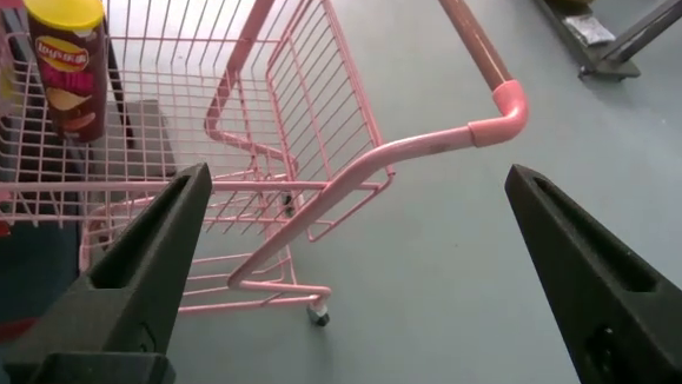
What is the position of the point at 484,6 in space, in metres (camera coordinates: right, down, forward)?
(0.825, -1.062, 2.269)

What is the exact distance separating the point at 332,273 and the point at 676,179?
1.939 meters

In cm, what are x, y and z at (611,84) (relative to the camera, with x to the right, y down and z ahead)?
(155.5, -61.9, 230.2)

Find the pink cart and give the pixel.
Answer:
(293,118)

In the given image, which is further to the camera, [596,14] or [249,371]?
[596,14]

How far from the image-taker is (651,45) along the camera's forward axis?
270.5 cm

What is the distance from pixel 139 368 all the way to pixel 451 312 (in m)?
1.313

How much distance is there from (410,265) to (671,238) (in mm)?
1339

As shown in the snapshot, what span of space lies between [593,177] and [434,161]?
0.848 m

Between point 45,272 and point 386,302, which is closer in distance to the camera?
point 45,272

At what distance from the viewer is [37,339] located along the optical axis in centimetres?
6.6

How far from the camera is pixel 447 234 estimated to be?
1399 mm

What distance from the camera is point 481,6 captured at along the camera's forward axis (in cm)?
226.0

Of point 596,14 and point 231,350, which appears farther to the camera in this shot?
point 596,14

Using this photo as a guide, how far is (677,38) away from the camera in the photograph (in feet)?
9.387

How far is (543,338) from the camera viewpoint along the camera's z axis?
133.0 centimetres

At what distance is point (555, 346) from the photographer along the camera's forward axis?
4.351 ft

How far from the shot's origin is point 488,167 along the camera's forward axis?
1637mm
